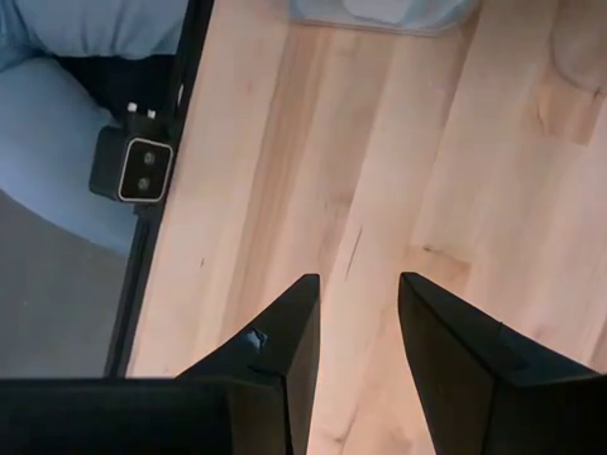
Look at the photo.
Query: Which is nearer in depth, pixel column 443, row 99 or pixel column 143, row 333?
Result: Pixel column 443, row 99
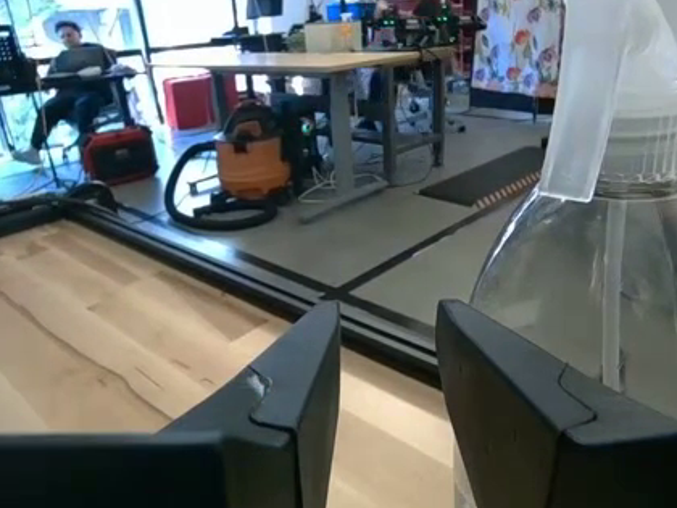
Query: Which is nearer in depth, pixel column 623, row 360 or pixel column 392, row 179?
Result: Pixel column 623, row 360
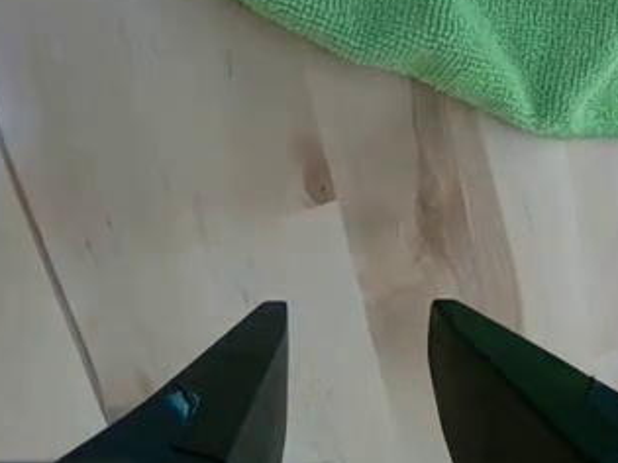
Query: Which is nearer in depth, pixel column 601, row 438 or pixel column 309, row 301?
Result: Pixel column 601, row 438
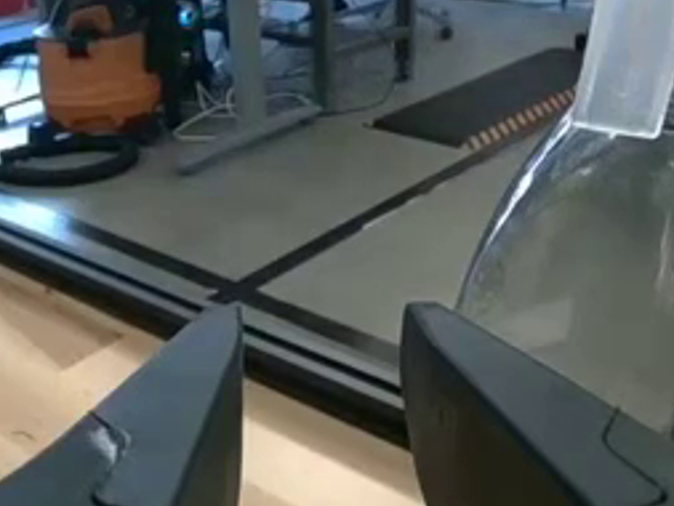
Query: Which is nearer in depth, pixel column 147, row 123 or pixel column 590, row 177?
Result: Pixel column 590, row 177
